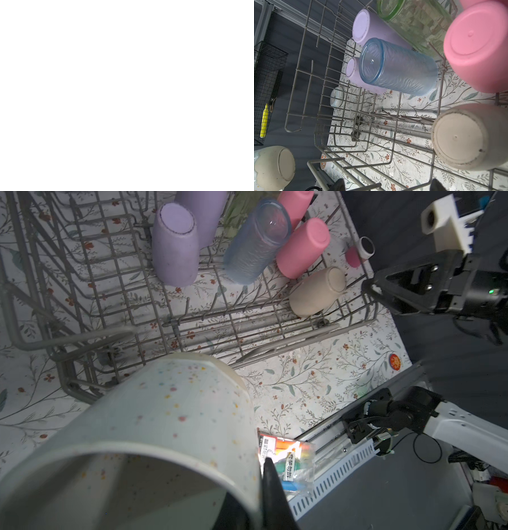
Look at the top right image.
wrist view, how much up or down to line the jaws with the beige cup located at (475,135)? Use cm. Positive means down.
-2.0

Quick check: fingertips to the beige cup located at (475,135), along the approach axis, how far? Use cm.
2.6

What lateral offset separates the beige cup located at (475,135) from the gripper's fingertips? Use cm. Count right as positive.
+7.4

